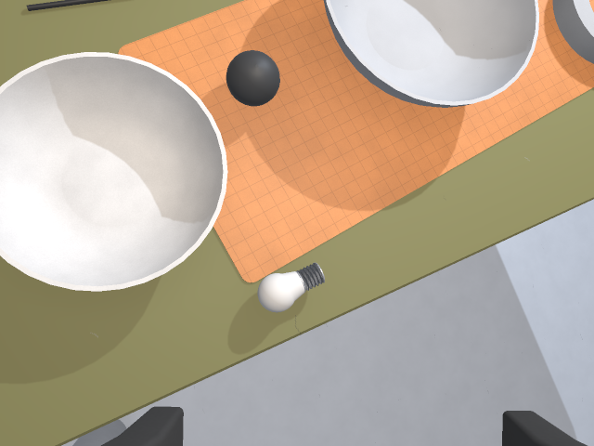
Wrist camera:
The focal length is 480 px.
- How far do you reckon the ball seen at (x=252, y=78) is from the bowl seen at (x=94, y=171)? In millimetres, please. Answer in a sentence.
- The 3D distance between the ball seen at (x=252, y=78) and the bowl seen at (x=94, y=171) comes to 128mm.
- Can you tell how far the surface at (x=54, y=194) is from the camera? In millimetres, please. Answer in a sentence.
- Relative to the camera, the surface at (x=54, y=194) sits at a depth of 330mm.
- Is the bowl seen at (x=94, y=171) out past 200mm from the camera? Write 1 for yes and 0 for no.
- 1
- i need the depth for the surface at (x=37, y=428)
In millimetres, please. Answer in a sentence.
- The range from the camera to the surface at (x=37, y=428) is 311mm.
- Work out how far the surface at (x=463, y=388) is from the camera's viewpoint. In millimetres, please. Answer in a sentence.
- From the lens, the surface at (x=463, y=388) is about 1206mm away.
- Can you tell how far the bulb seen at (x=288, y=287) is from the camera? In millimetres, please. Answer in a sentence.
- The distance from the camera to the bulb seen at (x=288, y=287) comes out to 332mm.
